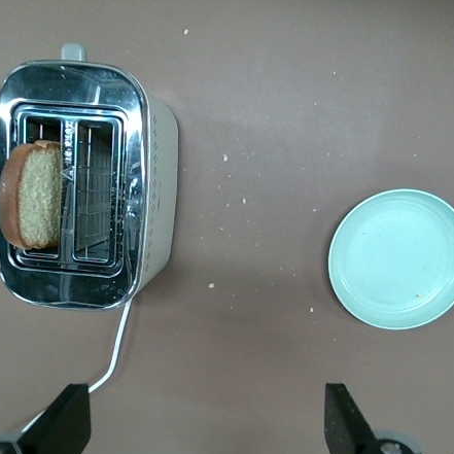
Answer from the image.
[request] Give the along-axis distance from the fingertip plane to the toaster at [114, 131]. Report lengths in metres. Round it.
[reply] I'd say 0.23 metres.
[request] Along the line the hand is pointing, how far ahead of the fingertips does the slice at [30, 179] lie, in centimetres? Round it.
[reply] Looks like 21 centimetres.
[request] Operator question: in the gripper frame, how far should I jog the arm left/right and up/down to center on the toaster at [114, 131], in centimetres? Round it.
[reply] The gripper should go 10 centimetres to the left and 15 centimetres up.
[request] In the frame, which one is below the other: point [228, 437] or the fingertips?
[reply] Point [228, 437] appears below the fingertips in the frame.
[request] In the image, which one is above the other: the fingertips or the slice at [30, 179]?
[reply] In the image, the slice at [30, 179] is above the fingertips.
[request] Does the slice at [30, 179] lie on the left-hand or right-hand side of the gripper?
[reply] My answer: left.
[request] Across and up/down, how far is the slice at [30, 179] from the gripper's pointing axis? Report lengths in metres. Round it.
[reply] In the gripper frame, pointing the fingers straight at the slice at [30, 179] calls for a shift of 0.18 metres to the left and 0.10 metres up.
